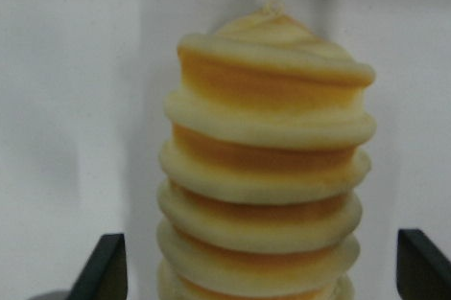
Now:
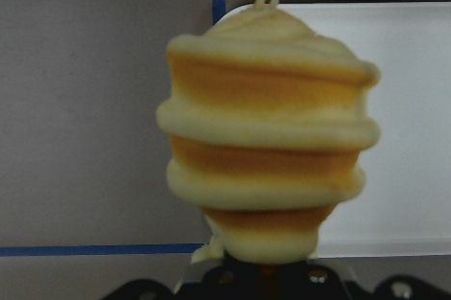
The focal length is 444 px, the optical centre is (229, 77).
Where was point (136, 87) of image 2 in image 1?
out of view
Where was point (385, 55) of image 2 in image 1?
hidden
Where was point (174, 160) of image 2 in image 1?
moved
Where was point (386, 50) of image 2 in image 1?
hidden
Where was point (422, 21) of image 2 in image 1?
[356, 8]
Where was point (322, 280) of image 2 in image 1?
on the gripper
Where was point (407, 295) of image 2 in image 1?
on the gripper
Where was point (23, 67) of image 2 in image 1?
out of view
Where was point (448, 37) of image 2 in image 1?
[414, 48]
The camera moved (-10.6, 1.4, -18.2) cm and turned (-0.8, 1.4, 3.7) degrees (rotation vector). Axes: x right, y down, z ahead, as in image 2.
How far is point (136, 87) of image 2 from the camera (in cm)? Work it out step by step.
In image 1: out of view, so can't triangulate
Depth ≈ 34.5 cm
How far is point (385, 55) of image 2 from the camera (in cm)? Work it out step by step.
In image 1: hidden, so can't triangulate
Depth ≈ 33.6 cm
